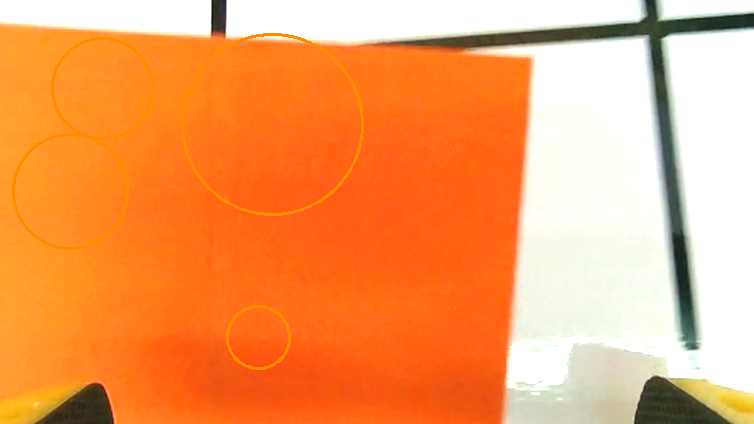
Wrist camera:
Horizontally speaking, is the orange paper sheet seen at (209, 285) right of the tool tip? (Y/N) N
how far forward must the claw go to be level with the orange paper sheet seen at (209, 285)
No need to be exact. The approach-axis offset between the TCP and the orange paper sheet seen at (209, 285) is 4cm.
